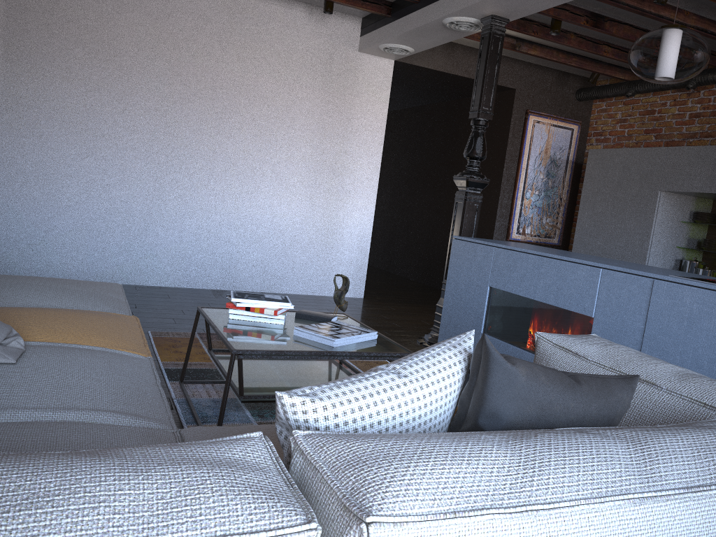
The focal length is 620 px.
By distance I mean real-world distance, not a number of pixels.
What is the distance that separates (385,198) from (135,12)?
16.5 feet

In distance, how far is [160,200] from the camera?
18.0 ft

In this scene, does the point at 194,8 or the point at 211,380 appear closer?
the point at 211,380

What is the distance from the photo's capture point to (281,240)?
600cm

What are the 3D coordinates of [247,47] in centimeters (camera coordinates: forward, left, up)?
(559, 99, 202)

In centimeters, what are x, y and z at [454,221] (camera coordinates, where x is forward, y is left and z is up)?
(461, -71, 38)

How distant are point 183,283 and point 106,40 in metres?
2.15

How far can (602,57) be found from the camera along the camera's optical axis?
247 inches

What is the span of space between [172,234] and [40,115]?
1.41 meters

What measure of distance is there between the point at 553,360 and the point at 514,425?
0.83 metres

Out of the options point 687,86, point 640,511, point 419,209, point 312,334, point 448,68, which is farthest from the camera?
point 419,209

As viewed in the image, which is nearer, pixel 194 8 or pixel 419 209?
pixel 194 8

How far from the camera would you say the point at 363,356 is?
2469 millimetres

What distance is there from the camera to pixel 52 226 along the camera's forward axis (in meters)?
5.18

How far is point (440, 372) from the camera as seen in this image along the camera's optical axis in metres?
1.15

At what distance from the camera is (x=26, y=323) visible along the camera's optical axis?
2198 mm

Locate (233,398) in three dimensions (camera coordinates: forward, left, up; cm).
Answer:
(290, 58, -59)

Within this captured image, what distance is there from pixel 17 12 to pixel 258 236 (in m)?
2.63

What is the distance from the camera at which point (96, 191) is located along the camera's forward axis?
5.28 metres

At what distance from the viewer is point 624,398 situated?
4.24 ft

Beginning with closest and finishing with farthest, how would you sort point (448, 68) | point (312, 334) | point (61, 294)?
point (312, 334) < point (61, 294) < point (448, 68)

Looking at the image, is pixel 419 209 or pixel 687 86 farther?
pixel 419 209

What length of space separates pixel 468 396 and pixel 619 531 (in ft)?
1.21
